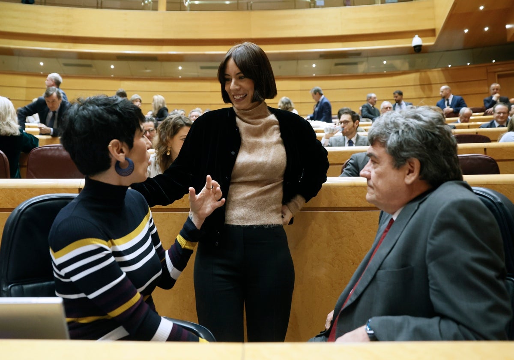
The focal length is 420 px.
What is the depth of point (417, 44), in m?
9.76
